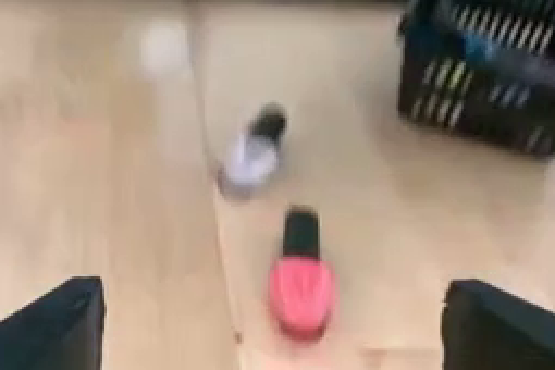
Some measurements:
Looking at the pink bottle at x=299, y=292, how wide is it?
1.0 inches
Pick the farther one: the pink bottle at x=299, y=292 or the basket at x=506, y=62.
the basket
